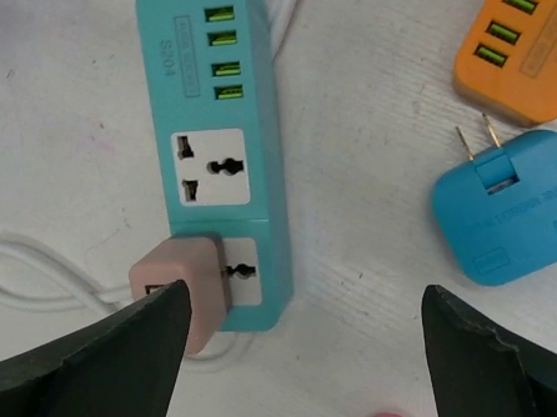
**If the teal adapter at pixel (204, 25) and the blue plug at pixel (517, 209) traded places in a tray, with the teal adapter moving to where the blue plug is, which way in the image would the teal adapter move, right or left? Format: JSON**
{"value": "right"}

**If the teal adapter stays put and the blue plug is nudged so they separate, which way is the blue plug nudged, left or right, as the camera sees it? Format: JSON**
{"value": "right"}

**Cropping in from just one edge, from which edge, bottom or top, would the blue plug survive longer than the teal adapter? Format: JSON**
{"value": "top"}

